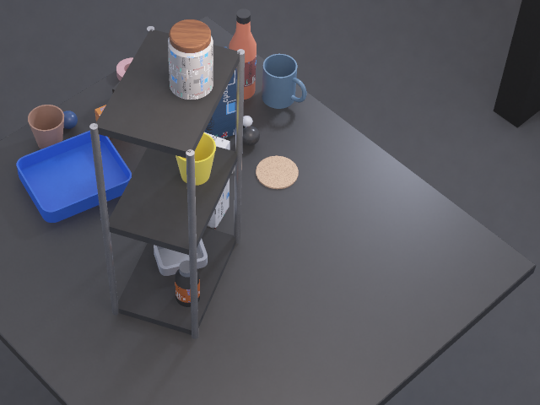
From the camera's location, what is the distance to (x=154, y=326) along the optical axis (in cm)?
229.9

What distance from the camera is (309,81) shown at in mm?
3825

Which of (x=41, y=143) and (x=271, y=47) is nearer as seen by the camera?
(x=41, y=143)

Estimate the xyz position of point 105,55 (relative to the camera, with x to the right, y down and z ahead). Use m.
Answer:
(-0.533, -0.478, 3.868)

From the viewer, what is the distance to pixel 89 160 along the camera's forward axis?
2.56 metres

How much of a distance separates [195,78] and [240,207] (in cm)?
48.7

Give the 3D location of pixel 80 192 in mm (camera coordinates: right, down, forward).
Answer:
(-397, -20, 2498)

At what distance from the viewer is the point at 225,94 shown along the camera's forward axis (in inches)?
98.80

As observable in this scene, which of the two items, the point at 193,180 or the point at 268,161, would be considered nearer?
the point at 193,180

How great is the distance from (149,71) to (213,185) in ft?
0.92

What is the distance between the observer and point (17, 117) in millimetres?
3682

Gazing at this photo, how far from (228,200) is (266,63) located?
35.8 cm

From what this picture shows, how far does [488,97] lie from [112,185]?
168.1 cm

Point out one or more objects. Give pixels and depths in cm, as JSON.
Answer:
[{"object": "tray", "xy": [71, 176], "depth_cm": 252.5}, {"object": "ball", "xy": [251, 136], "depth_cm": 257.0}]

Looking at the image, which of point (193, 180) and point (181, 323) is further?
point (181, 323)

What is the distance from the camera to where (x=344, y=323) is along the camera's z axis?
2318 mm

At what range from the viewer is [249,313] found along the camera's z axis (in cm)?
232.5

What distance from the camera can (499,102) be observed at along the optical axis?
12.209 feet
